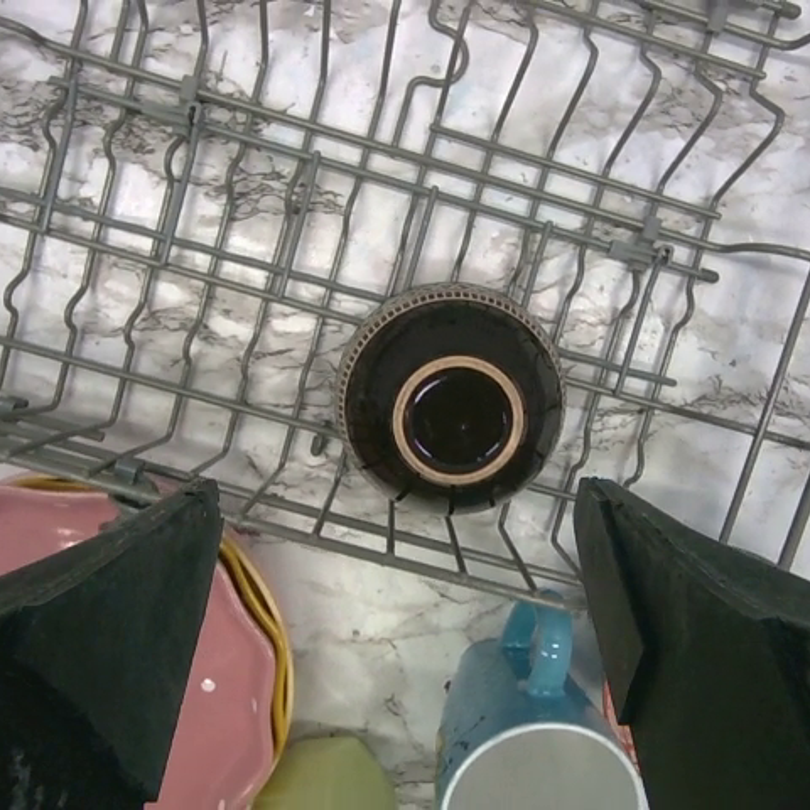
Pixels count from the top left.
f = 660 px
to reach the pink dotted plate at pixel (4, 527) do the jaws go right? no
Along the tool's pointing axis, how far past the tip is the pink dotted plate at pixel (4, 527)? 6.6 centimetres
How far is it from the fingertips to the mug at pixel (525, 743)? 16.1 centimetres
